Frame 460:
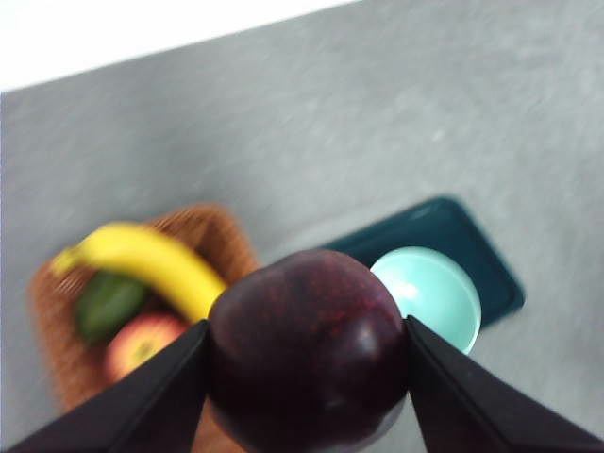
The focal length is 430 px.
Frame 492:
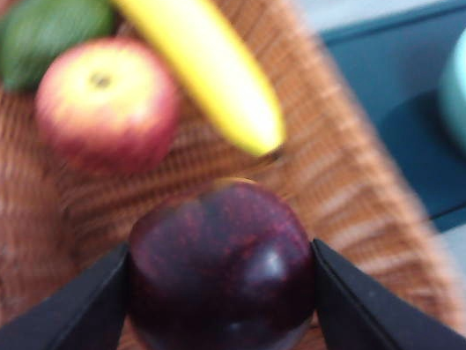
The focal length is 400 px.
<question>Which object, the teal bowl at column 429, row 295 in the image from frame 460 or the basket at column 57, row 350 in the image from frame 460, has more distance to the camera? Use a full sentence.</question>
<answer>When the teal bowl at column 429, row 295 in the image from frame 460 and the basket at column 57, row 350 in the image from frame 460 are compared by camera distance, the farther is the teal bowl.</answer>
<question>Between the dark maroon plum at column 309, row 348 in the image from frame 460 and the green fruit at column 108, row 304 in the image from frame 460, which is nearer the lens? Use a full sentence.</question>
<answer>Of the green fruit at column 108, row 304 in the image from frame 460 and the dark maroon plum at column 309, row 348 in the image from frame 460, the one in front from the camera's view is the dark maroon plum.</answer>
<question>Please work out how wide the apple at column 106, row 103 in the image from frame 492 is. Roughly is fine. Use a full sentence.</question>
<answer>Edge to edge, the apple at column 106, row 103 in the image from frame 492 spans 68 millimetres.</answer>
